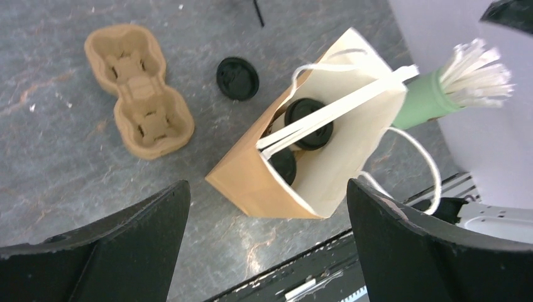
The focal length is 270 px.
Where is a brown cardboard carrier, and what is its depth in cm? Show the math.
Pixel: (154, 121)
Endpoints: (112, 26), (168, 153)
Apparent span = √((168 − 112)² + (153 − 26)²) = 139 px
Real span ≈ 21.8 cm
Depth = focal length × real span / apparent span = 270 × 21.8 / 139 = 42.3 cm
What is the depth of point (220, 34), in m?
0.577
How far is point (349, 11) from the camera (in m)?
0.751
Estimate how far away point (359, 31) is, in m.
0.750
